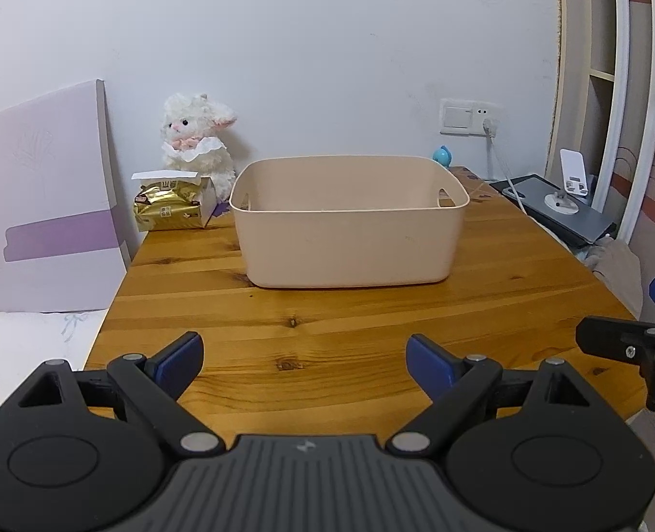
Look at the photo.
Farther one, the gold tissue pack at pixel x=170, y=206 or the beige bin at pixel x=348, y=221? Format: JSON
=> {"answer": "gold tissue pack"}
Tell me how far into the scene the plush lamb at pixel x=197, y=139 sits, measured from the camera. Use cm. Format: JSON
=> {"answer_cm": 64.7}
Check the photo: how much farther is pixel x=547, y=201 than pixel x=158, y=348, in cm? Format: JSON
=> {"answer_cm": 41.3}
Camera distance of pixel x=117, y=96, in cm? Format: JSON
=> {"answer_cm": 65.1}
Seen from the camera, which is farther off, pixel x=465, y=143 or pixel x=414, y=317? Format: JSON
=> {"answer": "pixel x=465, y=143"}
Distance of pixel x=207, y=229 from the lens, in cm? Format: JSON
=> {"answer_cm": 61.8}
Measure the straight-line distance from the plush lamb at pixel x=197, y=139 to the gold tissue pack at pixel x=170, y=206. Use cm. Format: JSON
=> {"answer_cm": 15.3}
